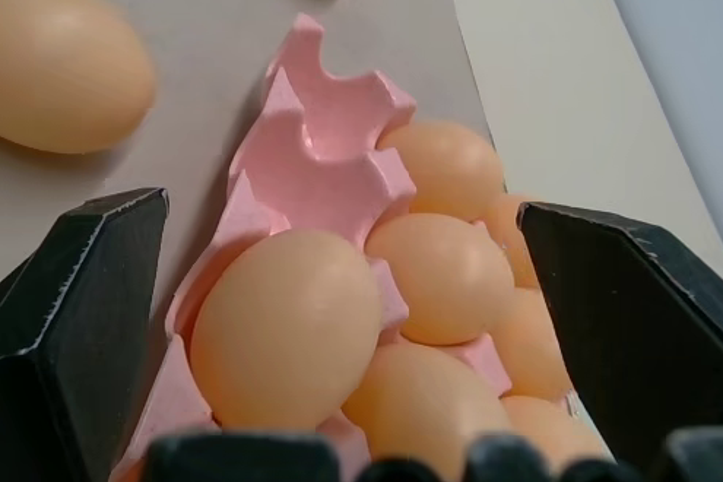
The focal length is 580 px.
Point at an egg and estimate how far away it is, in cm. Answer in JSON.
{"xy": [287, 326], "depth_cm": 11.9}
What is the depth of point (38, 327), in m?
0.06
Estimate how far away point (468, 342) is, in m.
0.17
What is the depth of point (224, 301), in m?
0.12
